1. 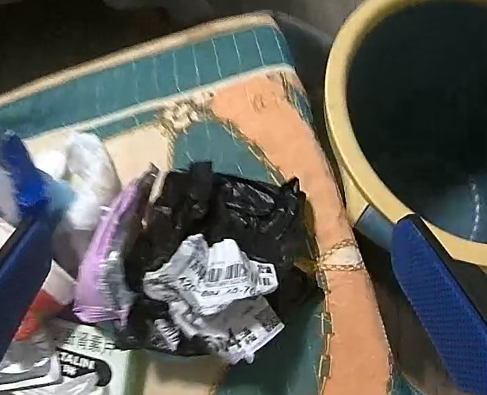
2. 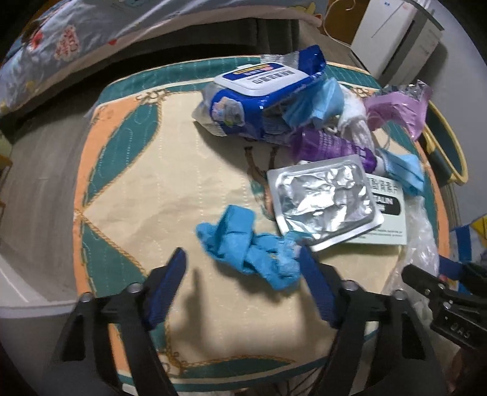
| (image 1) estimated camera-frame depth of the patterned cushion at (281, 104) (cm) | 32.5 |
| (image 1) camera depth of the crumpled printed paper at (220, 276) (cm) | 23.2 |
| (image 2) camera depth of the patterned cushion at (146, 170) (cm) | 16.0 |
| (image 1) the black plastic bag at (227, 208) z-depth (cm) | 27.2 |
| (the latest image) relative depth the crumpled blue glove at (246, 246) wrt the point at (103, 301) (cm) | 4.8 |
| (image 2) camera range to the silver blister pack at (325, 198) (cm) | 13.3 |
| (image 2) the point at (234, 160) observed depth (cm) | 17.2 |
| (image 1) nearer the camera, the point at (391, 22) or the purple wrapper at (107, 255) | purple wrapper at (107, 255) |
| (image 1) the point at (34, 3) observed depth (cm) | 77.2 |
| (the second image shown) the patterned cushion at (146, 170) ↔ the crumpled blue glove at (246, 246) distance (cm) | 12.1 |
